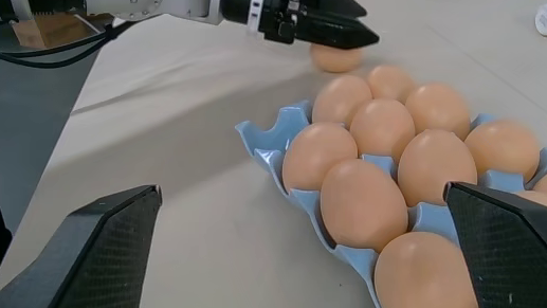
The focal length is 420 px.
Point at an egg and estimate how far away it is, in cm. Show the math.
Location: (364, 209)
Edges: (327, 229), (394, 182)
Apparent size = sqrt((394 - 327)^2 + (229 - 182)^2) = 82 px
True size: about 4.0 cm
Distance from the camera = focal length * true size / apparent size = 420 * 4.0 / 82 = 20.5 cm
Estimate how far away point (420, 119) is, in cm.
27.3
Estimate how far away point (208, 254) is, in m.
0.243
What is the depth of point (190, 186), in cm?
29.1
